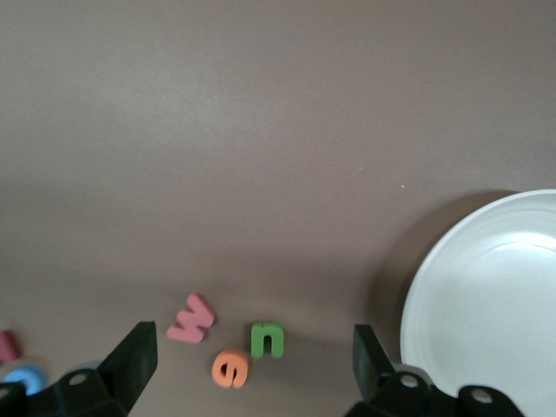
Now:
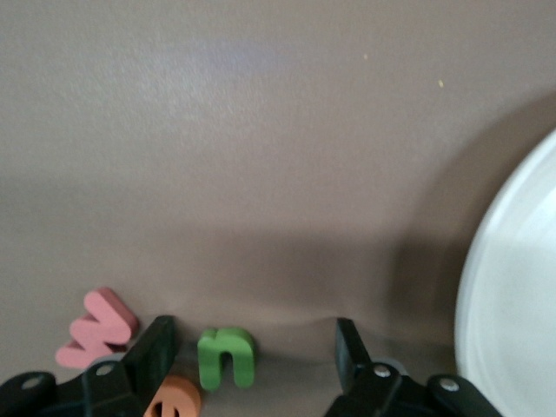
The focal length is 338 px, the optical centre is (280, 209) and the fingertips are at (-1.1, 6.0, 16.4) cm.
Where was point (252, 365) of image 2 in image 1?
[283, 344]
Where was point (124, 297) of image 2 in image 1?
[209, 299]
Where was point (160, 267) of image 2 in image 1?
[231, 282]
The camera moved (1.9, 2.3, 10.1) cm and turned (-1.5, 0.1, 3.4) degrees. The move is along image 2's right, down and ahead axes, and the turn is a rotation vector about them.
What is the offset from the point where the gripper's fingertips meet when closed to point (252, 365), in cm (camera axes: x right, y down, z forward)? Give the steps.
Same point in image 1: (283, 344)
Lens distortion: small
Without the rotation = (283, 344) rotated by (1.5, -0.1, -3.4) degrees = (290, 333)
Shift in x = 290 − 252 = 38 px
Pixels from centre = 290 − 280 = 10 px
Depth = (focal length × move right − pixels from centre × move ahead) / shift = (338 × 1.9 − 10 × 10.1) / 38 = (642.2 − 101) / 38 = 541.2 / 38 = 14.2 cm
Right of the camera = (x − centre x) × depth / focal length = (252 − 280) × 14.2 / 338 = -1.2 cm
Down from the camera = (y − centre y) × depth / focal length = (365 − 209) × 14.2 / 338 = 6.6 cm
Offset = (right, down, depth) − fingertips = (-1.2, 6.6, 14.2) − (-1.1, 6.0, 16.4) = (-0.1, 0.6, -2.2) cm
Between the fingers? yes
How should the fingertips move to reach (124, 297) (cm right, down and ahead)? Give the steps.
Same point in image 1: (209, 299)
Lens distortion: small
Without the rotation = (209, 299) rotated by (1.5, -0.1, -3.4) degrees = (214, 294)
Shift in x = 214 − 124 = 90 px
Pixels from centre = 214 − 280 = -66 px
Depth = (focal length × move right − pixels from centre × move ahead) / shift = (338 × 1.9 − (-66) × 10.1) / 90 = (642.2 − (-666.6)) / 90 = 1308.8 / 90 = 14.5 cm
Right of the camera = (x − centre x) × depth / focal length = (124 − 280) × 14.5 / 338 = -6.7 cm
Down from the camera = (y − centre y) × depth / focal length = (297 − 209) × 14.5 / 338 = 3.8 cm
Offset = (right, down, depth) − fingertips = (-6.7, 3.8, 14.5) − (-1.1, 6.0, 16.4) = (-5.6, -2.2, -1.9) cm
Between the fingers? no
